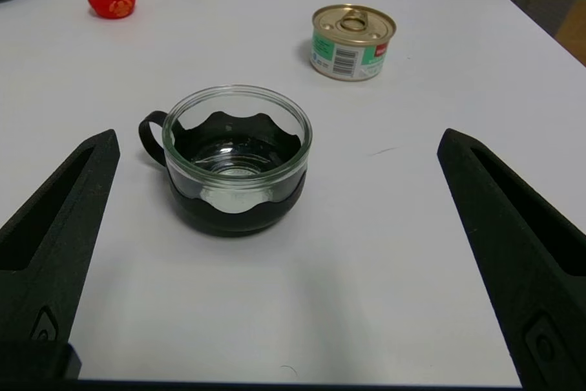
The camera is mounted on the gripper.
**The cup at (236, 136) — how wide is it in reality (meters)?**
0.078 meters

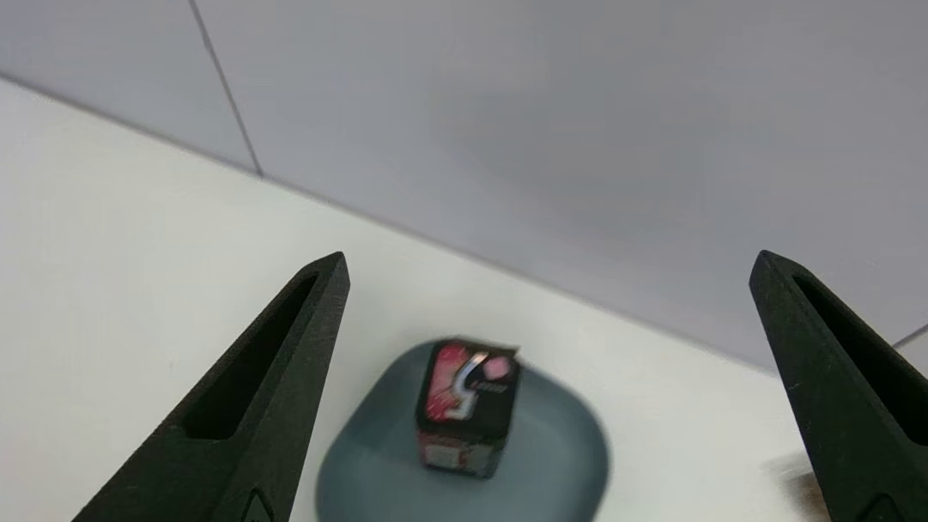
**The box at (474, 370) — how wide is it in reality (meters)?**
0.042 meters

